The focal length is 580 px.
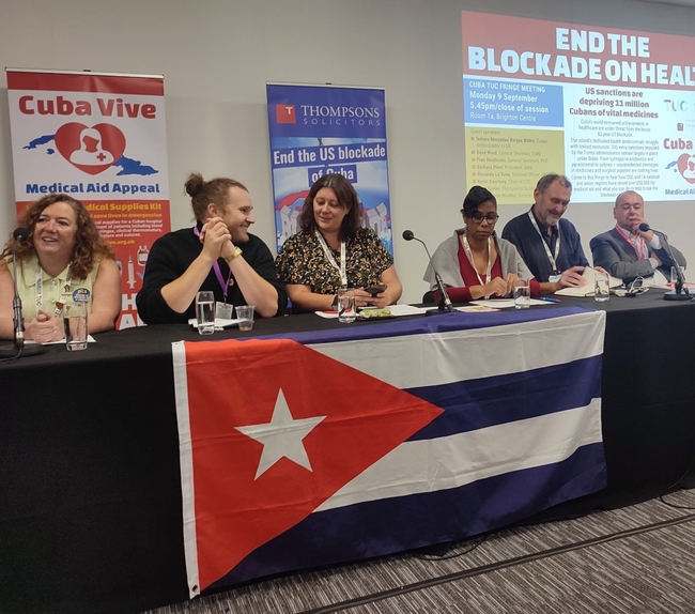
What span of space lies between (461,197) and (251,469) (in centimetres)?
331

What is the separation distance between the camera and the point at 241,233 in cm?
226

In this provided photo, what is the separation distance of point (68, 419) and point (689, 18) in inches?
231

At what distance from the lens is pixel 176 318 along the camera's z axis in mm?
2055

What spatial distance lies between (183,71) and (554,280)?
2576 mm

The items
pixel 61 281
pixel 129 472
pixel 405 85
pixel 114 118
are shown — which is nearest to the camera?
pixel 129 472

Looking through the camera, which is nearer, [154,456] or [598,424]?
[154,456]

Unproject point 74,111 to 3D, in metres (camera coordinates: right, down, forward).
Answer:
(-1.52, -1.09, 3.26)

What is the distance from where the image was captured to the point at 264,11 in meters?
3.81

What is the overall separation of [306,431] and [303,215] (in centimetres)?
115

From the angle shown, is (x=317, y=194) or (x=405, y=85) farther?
(x=405, y=85)

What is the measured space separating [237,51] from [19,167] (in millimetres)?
1513

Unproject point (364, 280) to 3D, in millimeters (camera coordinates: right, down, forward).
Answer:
(70, -111, 2484)

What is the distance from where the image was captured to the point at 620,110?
15.5 ft

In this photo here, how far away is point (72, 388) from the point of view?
1450 millimetres

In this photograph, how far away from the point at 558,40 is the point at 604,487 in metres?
3.75

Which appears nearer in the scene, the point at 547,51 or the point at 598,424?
the point at 598,424

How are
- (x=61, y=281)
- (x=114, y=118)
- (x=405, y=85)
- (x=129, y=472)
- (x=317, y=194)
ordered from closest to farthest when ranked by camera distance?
(x=129, y=472) → (x=61, y=281) → (x=317, y=194) → (x=114, y=118) → (x=405, y=85)

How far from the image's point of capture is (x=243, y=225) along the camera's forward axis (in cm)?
225

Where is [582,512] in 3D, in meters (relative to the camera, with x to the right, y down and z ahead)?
(0.82, 0.72, 2.04)

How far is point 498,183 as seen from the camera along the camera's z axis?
4.48m

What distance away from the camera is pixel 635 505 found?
6.93ft

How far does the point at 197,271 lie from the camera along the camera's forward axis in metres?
1.97
